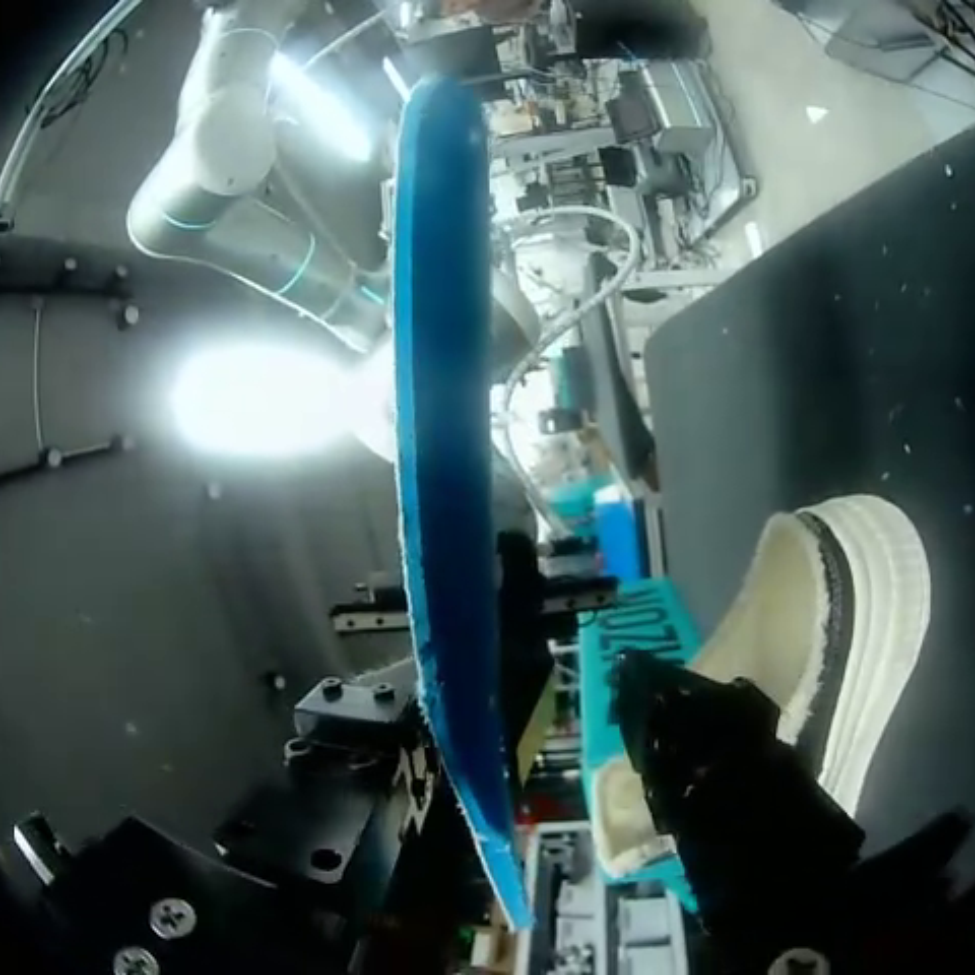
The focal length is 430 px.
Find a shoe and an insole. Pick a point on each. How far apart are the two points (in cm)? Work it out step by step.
Shoe: at (825, 610), depth ≈ 11.6 cm
Insole: at (429, 470), depth ≈ 5.9 cm
Gap across the image ≈ 11.9 cm
Depth gap = 11.6 − 5.9 = 5.7 cm
Straight-line distance = √(gap across the image² + depth gap²) = √(11.9² + 5.7²) = 13.2 cm
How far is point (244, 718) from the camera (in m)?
2.16
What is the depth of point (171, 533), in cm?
188.9
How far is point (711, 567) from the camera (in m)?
0.42
